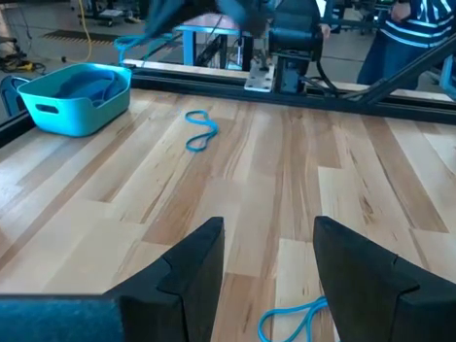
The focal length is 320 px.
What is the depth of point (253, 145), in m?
0.451
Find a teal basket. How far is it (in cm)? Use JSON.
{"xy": [70, 117], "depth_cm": 40.9}
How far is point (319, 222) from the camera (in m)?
0.103
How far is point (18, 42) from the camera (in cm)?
377.6
